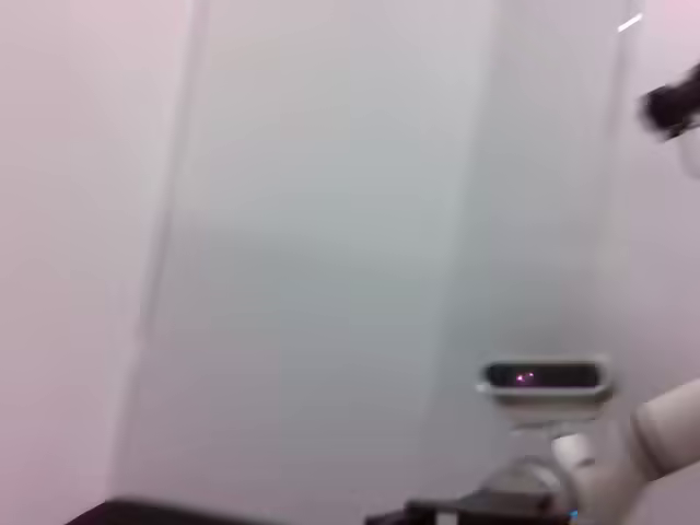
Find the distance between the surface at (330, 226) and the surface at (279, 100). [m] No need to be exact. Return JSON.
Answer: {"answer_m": 0.16}
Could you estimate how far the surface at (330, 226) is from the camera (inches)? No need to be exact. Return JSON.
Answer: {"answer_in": 31}
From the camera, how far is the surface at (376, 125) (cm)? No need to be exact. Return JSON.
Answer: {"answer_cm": 80}
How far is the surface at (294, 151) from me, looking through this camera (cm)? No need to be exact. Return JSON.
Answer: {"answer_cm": 79}
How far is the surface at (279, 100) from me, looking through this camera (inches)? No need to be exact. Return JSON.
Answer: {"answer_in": 31}
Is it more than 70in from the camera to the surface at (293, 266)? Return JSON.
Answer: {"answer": false}
